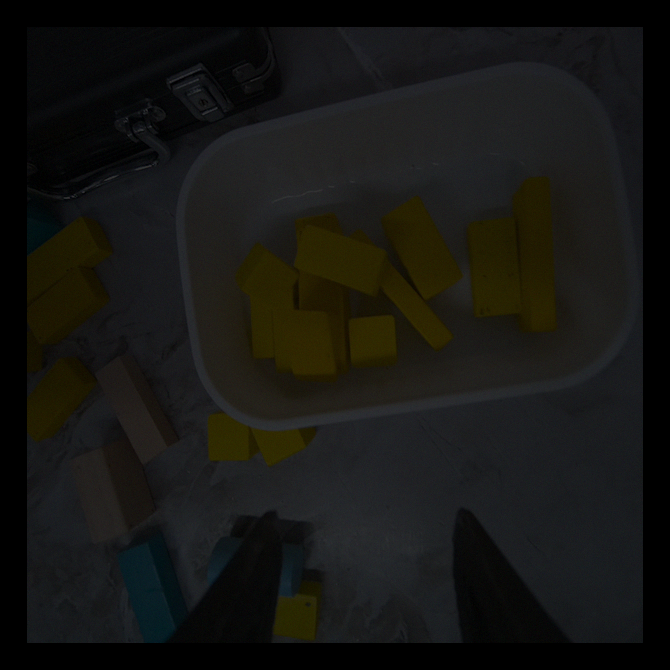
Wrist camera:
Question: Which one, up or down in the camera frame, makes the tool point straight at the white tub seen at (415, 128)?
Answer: Up

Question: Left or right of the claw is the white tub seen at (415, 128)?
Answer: Right

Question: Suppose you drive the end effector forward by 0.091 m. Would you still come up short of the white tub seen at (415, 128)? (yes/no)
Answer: Yes

